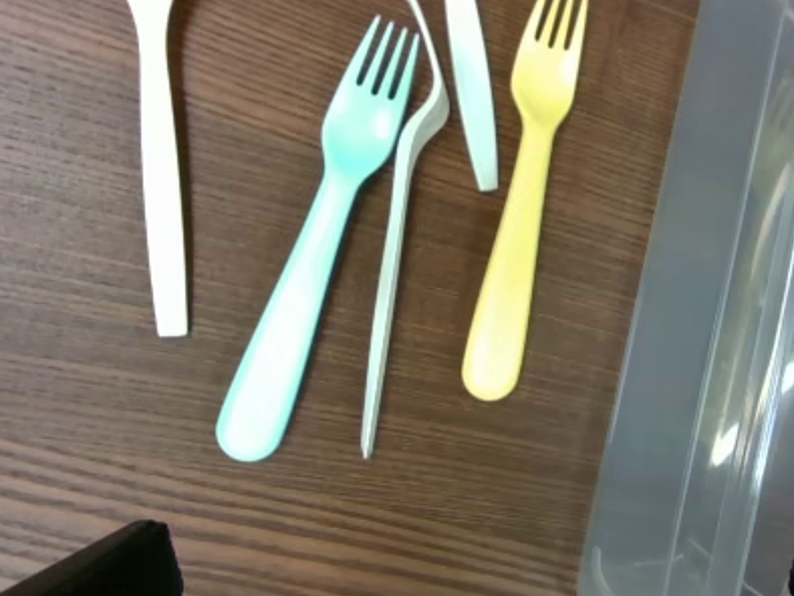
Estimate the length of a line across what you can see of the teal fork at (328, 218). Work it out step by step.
Real span: about 15.4 cm
Opposite edges: (243, 460), (388, 50)
Span in pixels = sqrt((388 - 243)^2 + (460 - 50)^2) = 435 px
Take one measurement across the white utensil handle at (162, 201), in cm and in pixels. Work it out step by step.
Real span: about 10.1 cm
Opposite edges: (150, 28), (172, 335)
Span in pixels = sqrt((172 - 150)^2 + (335 - 28)^2) = 308 px
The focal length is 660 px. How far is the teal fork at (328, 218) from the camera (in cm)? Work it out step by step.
Distance = focal length * real span / span in pixels = 660 * 15.4 / 435 = 23.4 cm
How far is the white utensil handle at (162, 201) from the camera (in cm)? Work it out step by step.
Distance = focal length * real span / span in pixels = 660 * 10.1 / 308 = 21.6 cm
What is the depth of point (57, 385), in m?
0.21
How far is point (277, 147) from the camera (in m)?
0.23
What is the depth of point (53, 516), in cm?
21.1
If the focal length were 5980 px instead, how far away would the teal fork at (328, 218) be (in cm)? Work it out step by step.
Distance = focal length * real span / span in pixels = 5980 * 15.4 / 435 = 211.7 cm
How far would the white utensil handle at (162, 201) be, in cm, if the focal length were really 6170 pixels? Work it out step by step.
Distance = focal length * real span / span in pixels = 6170 * 10.1 / 308 = 202.3 cm
